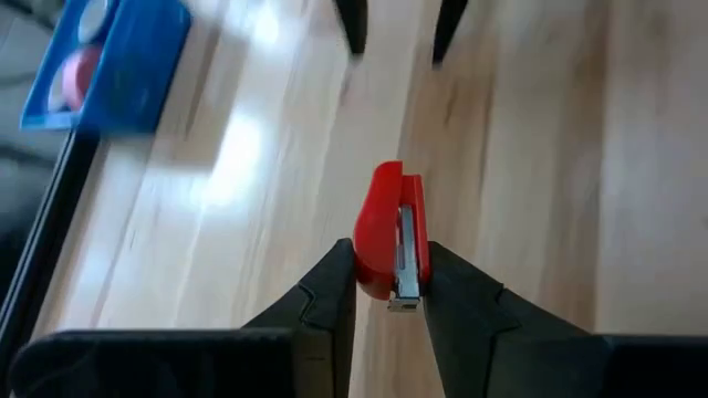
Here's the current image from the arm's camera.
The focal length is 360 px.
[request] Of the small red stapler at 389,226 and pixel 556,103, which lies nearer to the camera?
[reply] That would be the small red stapler at 389,226.
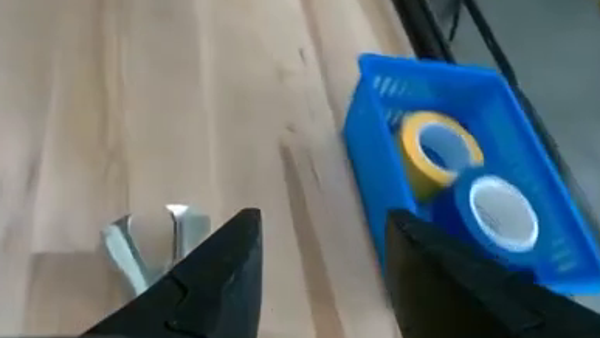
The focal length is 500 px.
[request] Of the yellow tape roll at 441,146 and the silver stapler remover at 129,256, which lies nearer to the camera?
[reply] That would be the silver stapler remover.
